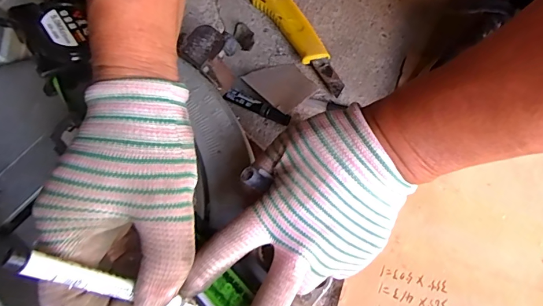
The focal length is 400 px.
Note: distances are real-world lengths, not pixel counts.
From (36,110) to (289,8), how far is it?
287 mm

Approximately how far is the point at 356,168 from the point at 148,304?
0.493 ft

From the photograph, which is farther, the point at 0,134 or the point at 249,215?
the point at 0,134

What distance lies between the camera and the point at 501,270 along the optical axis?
34.2cm

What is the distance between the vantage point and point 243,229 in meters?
0.265

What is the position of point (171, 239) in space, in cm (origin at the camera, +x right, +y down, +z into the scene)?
(-5.3, 4.6, 21.9)

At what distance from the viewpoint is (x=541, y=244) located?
35.9cm

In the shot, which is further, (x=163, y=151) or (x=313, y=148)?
(x=313, y=148)

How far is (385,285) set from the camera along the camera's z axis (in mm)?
334

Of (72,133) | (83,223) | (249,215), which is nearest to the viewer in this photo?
(83,223)

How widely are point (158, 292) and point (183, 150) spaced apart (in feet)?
0.253

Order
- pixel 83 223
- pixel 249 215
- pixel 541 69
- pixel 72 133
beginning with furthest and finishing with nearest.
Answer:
pixel 72 133 > pixel 249 215 > pixel 83 223 > pixel 541 69

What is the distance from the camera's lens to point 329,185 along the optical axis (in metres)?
0.266

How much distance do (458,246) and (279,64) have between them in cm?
27.6

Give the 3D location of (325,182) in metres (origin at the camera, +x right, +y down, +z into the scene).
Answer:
(0.036, 0.019, 0.266)

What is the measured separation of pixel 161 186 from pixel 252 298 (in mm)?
106

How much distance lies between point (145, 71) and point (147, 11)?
0.033 metres

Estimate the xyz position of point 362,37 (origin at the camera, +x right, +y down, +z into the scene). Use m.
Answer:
(0.110, -0.138, 0.471)

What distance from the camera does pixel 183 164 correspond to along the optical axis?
226 millimetres

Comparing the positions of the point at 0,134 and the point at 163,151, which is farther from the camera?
the point at 0,134

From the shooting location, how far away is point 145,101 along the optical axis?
22.5cm

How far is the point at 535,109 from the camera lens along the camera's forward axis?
19.1 centimetres

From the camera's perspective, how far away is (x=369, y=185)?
0.270 metres
